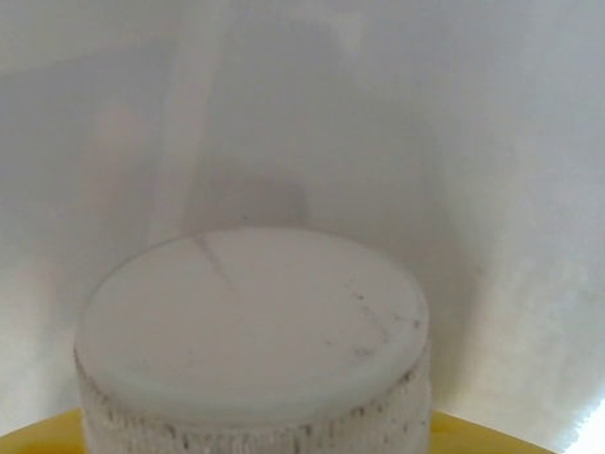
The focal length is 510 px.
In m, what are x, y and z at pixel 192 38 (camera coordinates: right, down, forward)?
(-0.016, -0.028, 0.076)

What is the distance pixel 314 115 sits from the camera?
3.03 inches

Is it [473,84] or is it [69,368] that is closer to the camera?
[473,84]

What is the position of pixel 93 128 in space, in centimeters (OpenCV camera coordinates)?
(-3.5, -1.7, 8.4)

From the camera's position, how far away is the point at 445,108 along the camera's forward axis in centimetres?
7.3

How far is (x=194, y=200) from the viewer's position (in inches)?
3.40

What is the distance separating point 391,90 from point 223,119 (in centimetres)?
2.6

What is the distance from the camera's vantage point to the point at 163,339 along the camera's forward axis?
0.056 metres

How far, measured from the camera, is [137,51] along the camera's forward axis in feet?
0.255

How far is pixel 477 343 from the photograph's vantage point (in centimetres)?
8.8

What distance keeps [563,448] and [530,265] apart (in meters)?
0.038

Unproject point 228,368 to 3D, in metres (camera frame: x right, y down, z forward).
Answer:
(-0.008, 0.015, 0.053)

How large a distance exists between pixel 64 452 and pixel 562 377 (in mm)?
79

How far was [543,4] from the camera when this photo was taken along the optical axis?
66mm

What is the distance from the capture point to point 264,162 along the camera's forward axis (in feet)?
0.267

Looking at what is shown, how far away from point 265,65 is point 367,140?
0.061 ft

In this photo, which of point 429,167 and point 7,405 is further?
point 7,405

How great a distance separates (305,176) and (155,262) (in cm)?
2.7

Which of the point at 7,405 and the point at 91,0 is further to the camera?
the point at 7,405

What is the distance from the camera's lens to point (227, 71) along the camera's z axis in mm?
77
